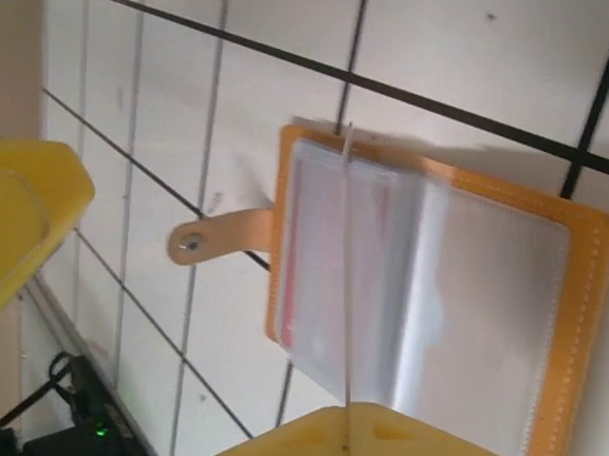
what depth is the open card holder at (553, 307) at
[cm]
approximately 16.2 cm
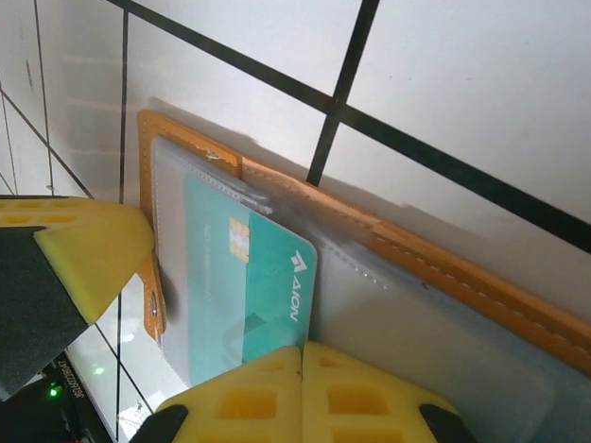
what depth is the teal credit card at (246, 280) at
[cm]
approximately 10.1 cm
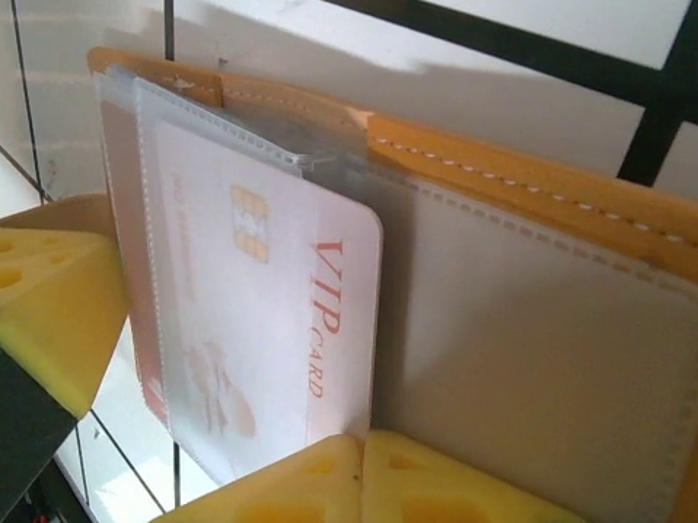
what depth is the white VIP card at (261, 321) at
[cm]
approximately 9.8 cm
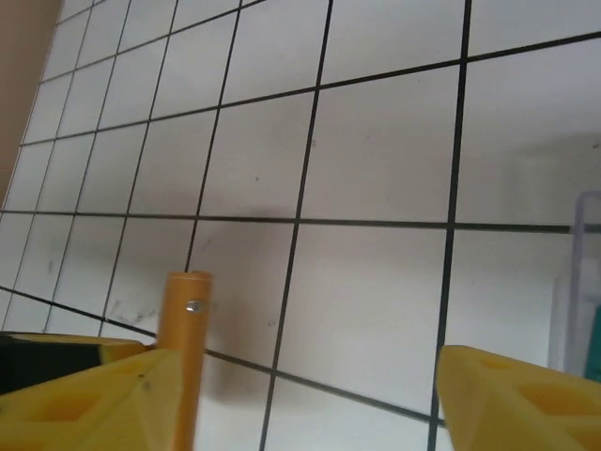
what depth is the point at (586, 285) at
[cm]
approximately 16.3 cm
